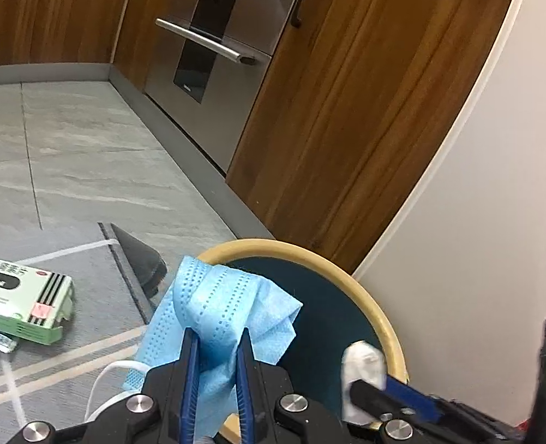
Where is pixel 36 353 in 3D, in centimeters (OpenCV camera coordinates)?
(-18.9, 10.4, 20.7)

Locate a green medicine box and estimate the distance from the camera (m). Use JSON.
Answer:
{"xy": [3, 298], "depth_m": 0.202}

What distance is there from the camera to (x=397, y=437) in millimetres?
65

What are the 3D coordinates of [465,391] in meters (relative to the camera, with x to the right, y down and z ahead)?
(0.250, 0.196, 0.329)

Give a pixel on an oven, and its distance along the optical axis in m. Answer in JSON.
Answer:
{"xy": [216, 39], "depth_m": 0.781}

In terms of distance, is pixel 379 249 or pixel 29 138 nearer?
pixel 379 249

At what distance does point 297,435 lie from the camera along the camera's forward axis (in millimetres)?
68

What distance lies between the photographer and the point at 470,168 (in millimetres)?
324

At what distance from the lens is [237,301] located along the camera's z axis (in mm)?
122

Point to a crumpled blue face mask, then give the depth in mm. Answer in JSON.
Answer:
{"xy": [221, 295], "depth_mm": 122}

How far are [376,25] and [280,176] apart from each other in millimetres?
357

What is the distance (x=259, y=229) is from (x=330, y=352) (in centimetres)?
37.8

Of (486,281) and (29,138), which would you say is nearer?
(486,281)

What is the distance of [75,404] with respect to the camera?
7.57 inches

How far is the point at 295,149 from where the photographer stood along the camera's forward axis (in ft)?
2.119

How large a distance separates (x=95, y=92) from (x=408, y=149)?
1.318 metres

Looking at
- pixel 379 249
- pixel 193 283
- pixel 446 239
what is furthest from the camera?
pixel 379 249

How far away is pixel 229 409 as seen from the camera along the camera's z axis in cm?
12.1

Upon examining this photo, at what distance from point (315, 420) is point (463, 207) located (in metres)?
0.341

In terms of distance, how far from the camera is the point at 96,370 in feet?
0.732
